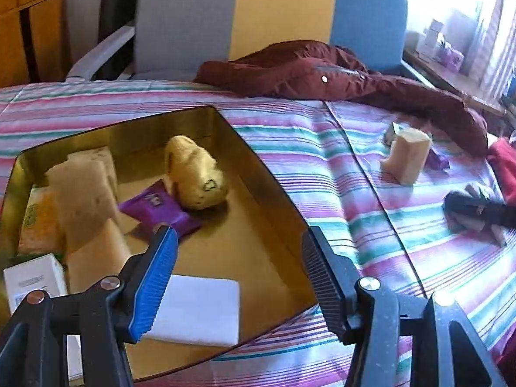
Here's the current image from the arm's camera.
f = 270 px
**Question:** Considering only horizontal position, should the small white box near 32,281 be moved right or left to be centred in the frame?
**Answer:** right

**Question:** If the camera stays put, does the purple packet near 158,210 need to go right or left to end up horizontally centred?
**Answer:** right

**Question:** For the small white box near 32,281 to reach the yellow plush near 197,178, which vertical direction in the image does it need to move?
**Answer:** up

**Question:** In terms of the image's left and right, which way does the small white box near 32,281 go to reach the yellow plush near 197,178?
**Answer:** right

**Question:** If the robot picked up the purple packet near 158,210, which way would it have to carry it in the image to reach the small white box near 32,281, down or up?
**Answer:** down

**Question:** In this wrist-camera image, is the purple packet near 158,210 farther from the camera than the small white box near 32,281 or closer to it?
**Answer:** farther

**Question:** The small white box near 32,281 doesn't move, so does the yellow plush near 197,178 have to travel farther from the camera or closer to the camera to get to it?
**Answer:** closer

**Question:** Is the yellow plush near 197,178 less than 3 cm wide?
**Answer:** Nope.

